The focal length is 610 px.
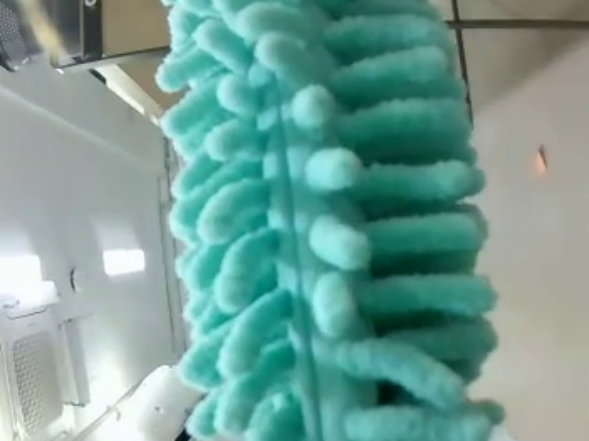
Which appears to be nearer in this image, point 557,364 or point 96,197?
point 557,364

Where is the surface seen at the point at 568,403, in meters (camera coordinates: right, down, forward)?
(0.247, 0.163, 0.487)

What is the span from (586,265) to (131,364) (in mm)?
4257

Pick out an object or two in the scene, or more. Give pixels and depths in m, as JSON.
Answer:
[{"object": "duster", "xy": [317, 183], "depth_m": 0.098}]

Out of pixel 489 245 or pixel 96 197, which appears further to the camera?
pixel 96 197

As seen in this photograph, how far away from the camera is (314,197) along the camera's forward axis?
99mm

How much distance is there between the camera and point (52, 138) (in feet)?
11.165

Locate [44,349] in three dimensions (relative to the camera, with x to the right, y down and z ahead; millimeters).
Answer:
(-1359, 680, 3019)

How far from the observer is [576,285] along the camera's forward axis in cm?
46.3

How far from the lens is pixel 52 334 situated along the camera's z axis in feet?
10.291

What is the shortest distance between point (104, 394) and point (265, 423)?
397.6 cm

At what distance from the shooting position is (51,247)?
325.7 centimetres

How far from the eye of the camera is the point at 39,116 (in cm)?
324.7

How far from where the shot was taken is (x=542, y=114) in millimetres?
504

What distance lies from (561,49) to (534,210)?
167 mm

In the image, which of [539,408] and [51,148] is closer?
[539,408]

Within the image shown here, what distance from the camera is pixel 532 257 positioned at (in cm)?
56.1

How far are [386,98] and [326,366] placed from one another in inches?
1.86
